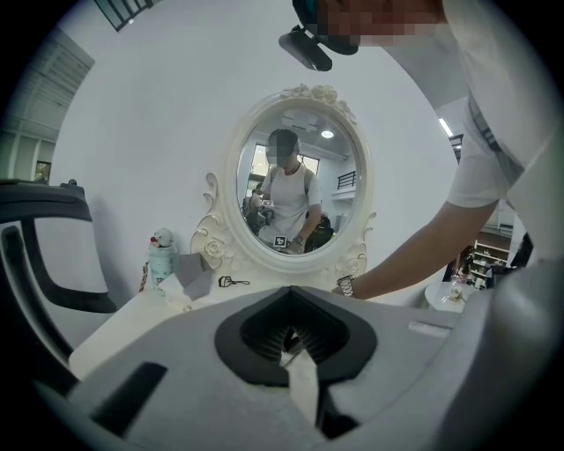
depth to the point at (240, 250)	16.1 in
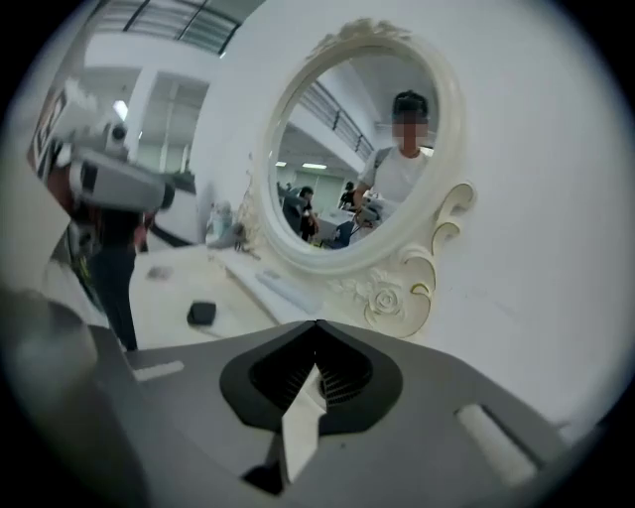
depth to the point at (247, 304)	16.0 in
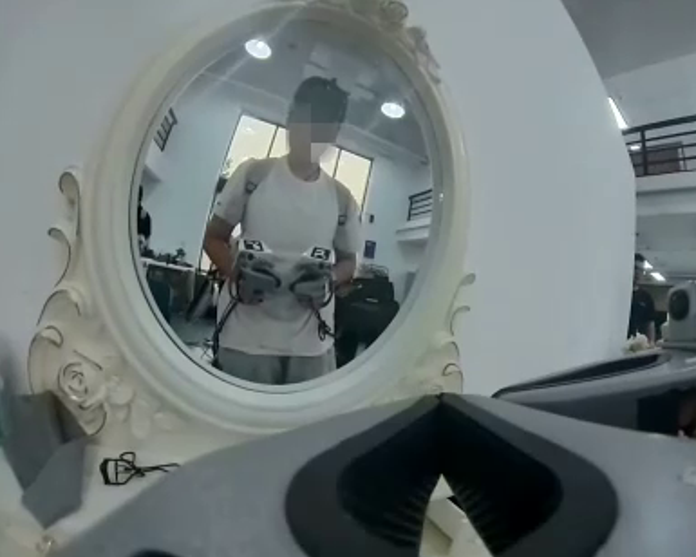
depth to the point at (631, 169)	40.4 in
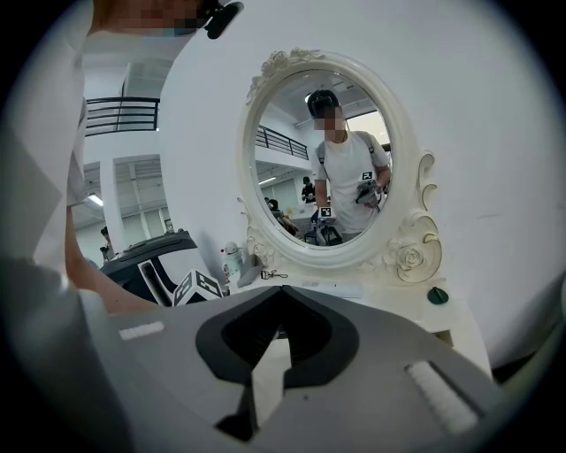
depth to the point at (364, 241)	12.0 in
